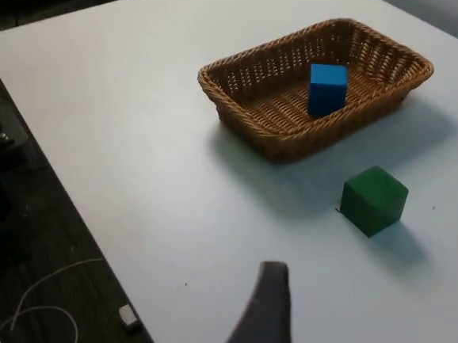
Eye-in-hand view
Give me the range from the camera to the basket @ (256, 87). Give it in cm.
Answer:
72.6
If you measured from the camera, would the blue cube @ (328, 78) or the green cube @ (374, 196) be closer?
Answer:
green cube
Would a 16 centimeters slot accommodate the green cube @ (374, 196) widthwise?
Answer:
yes
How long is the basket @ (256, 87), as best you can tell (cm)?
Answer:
29.4
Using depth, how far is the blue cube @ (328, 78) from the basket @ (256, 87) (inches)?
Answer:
4.7
